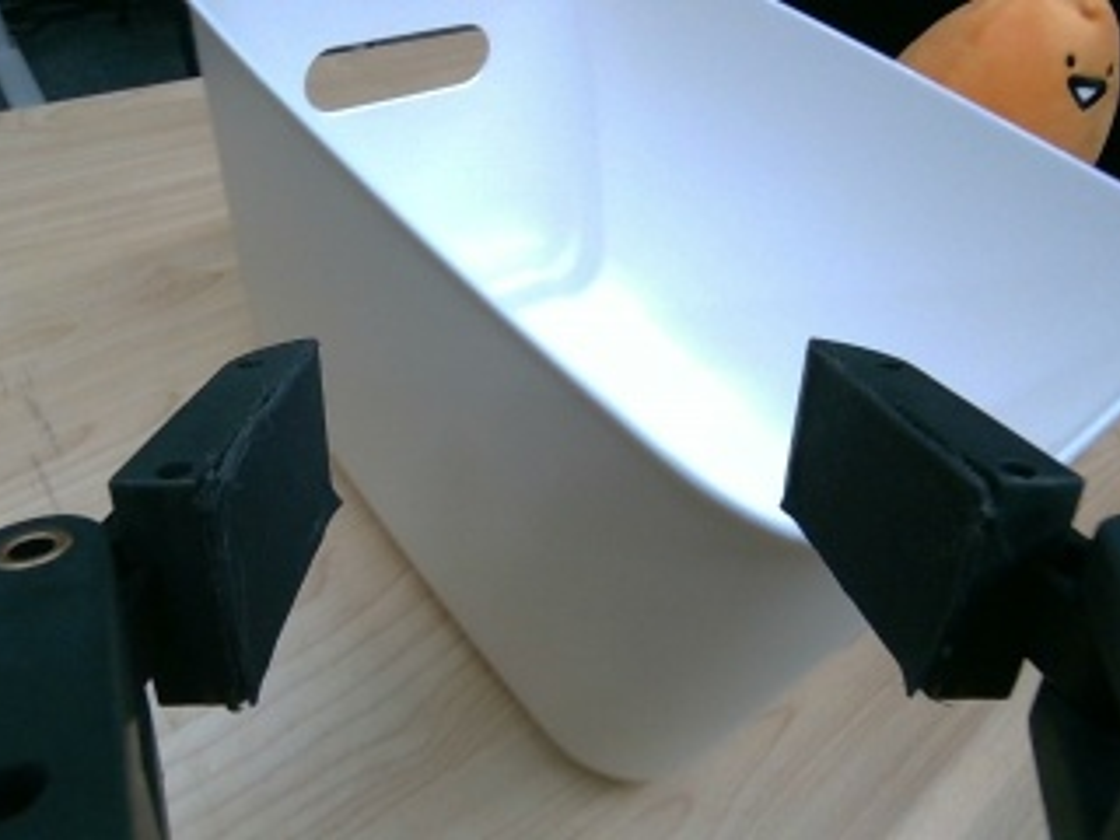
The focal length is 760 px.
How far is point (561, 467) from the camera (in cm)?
14.6
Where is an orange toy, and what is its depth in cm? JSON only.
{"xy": [1027, 54], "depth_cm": 35.5}
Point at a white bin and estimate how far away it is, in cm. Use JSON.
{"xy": [561, 239], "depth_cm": 36.8}
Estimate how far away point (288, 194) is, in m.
0.208
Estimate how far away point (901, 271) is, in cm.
27.0
